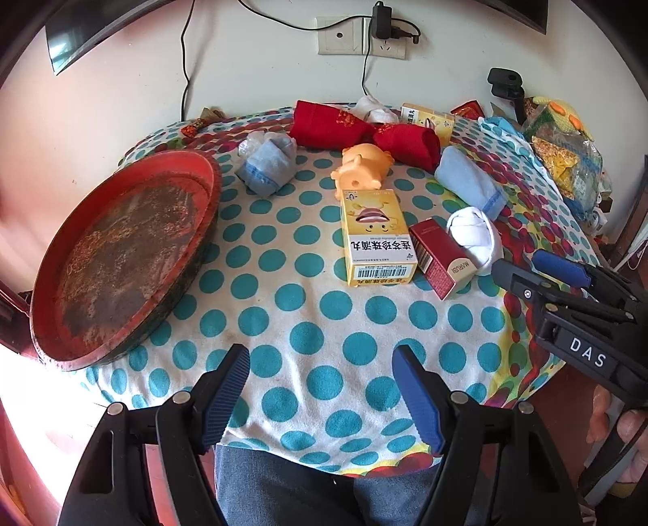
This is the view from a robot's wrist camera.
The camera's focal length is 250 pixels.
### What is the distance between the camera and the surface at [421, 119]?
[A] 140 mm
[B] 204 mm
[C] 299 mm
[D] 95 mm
[C] 299 mm

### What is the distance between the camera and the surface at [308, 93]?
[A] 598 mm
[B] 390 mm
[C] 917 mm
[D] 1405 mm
[B] 390 mm

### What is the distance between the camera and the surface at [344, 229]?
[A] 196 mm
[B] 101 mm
[A] 196 mm

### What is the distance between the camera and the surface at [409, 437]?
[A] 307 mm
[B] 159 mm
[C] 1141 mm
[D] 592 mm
[B] 159 mm

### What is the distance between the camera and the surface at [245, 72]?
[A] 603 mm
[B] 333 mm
[B] 333 mm

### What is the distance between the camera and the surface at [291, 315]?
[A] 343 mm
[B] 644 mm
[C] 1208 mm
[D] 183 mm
[D] 183 mm

